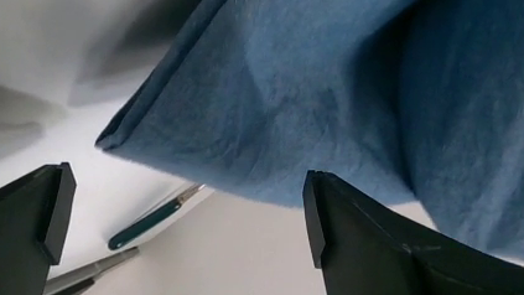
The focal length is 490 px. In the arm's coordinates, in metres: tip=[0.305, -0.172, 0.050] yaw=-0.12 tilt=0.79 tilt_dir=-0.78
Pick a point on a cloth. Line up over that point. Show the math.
Cloth: pixel (499, 78)
Spot straight below the gripper: (172, 161)
Offset right in the picture ≈ 0.113 m
Offset up in the picture ≈ -0.018 m (as if seen from straight overhead; perspective puts the point's pixel above the landing spot)
Picture right, in the arm's axes = (cos(yaw), sin(yaw)) = (cos(-0.12), sin(-0.12)) = (0.993, -0.120)
Picture up, in the arm's axes = (-sin(yaw), cos(yaw)) = (0.120, 0.993)
Move = offset right × picture right + offset up × picture up = 0.113 × (0.993, -0.120) + (-0.018) × (0.120, 0.993) = (0.110, -0.031) m
Goal = tip + move = (0.305, -0.172) + (0.110, -0.031) = (0.415, -0.203) m
Distance to move = √(0.110² + (-0.031)²) = 0.114 m
Lined up before the move (within 0.02 m)? 0.114 ≥ 0.02, so no
